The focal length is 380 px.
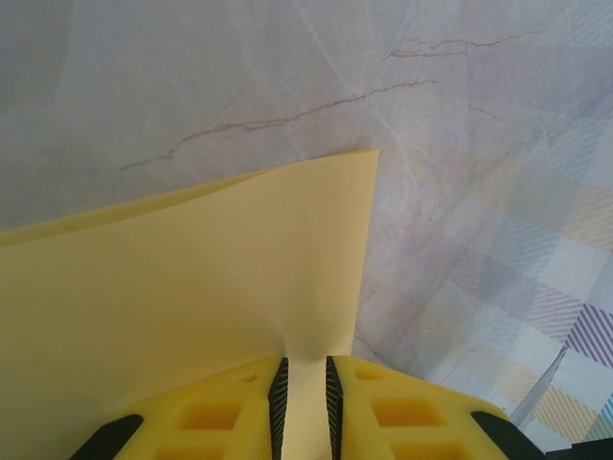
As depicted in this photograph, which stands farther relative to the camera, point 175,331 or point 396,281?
point 396,281

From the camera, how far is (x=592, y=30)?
0.461ft

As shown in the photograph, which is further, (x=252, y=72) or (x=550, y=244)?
(x=550, y=244)

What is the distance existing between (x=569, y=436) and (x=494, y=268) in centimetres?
69.3

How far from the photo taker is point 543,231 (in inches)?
8.32

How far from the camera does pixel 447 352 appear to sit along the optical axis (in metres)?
0.181

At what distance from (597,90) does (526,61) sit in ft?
0.295

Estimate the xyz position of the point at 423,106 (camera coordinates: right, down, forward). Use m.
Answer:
(0.029, -0.030, 0.089)

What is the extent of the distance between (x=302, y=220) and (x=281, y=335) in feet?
0.094

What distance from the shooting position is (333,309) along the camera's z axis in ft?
0.320

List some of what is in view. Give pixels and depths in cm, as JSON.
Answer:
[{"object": "sheet", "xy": [192, 287], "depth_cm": 6.5}]

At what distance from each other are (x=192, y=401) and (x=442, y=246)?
0.095 metres

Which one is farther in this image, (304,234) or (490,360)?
(490,360)

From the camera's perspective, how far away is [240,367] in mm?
81

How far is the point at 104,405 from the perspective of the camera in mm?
63

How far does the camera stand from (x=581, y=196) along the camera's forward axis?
9.52 inches

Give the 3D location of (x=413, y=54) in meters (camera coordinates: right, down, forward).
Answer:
(0.024, -0.038, 0.080)

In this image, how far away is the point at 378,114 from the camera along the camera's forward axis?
80 millimetres
